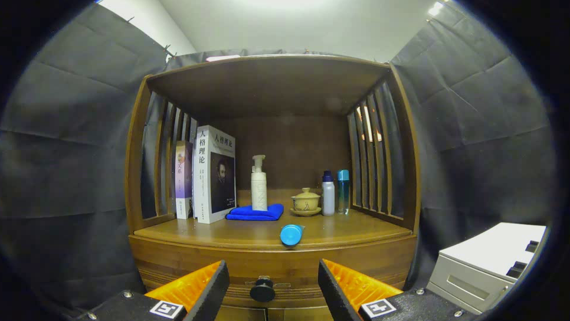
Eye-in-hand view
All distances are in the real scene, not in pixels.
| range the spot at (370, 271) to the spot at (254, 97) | 0.54 m |
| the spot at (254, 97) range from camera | 0.51 m |
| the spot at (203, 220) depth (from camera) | 0.41 m |
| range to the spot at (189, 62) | 1.09 m |
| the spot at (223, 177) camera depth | 0.51 m |
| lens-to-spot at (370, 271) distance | 0.25 m |
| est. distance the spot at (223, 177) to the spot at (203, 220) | 0.15 m |
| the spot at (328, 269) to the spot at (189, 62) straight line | 1.50 m |
